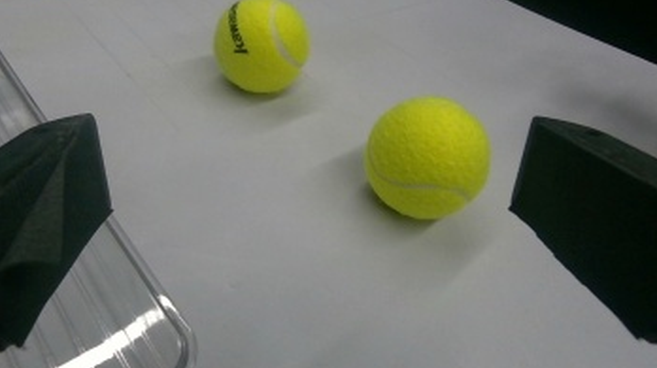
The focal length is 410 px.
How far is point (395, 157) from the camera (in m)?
0.209
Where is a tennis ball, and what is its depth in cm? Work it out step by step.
Pixel: (427, 148)
Edges: (365, 157), (489, 157)
Size in pixels = 489 - 365 = 124 px
Real size ≈ 6.4 cm
Depth = focal length * real size / size in pixels = 410 * 6.4 / 124 = 21.2 cm
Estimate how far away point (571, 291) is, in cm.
22.2
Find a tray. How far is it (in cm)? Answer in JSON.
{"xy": [112, 333], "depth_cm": 16.5}
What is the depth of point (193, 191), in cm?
22.7
